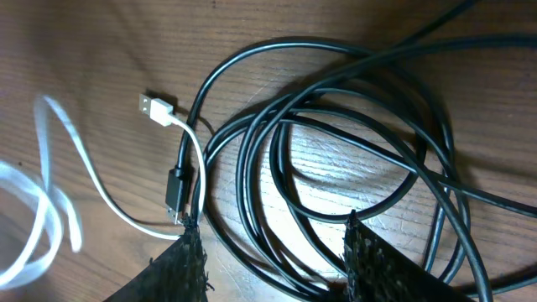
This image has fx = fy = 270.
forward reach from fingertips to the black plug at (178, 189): 8.1 centimeters
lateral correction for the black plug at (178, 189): Left
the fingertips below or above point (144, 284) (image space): Above
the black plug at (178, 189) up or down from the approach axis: Down
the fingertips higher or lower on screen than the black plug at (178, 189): Lower
